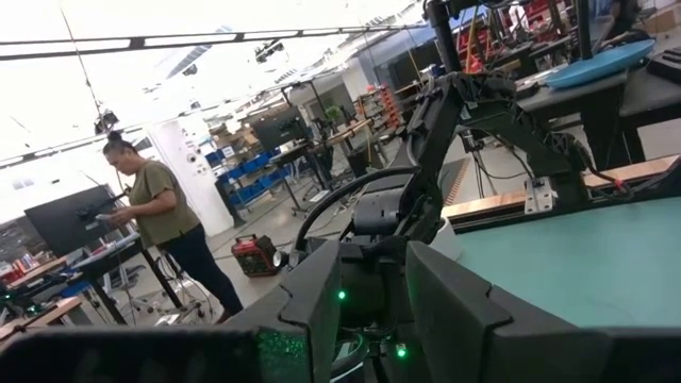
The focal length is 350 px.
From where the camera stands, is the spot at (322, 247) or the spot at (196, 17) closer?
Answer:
spot at (322, 247)
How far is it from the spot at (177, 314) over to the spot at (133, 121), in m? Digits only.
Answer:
2.96
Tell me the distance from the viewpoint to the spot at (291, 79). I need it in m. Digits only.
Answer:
5.53
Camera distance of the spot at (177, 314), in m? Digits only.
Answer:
2.99
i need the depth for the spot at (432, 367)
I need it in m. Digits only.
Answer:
0.08
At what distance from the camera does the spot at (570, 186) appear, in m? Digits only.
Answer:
0.64
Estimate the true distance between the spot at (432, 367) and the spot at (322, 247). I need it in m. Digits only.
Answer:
0.04
